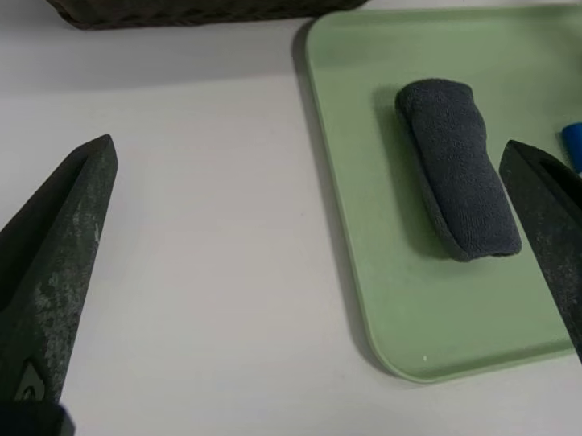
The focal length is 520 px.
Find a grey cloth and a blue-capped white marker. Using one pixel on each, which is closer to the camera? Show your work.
Grey cloth: at (462, 187), depth ≈ 32.6 cm
Blue-capped white marker: at (576, 135), depth ≈ 38.7 cm
Comparison: 32.6 < 38.7
Closer: grey cloth
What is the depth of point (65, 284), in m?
0.092
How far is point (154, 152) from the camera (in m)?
0.346
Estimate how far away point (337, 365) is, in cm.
31.5
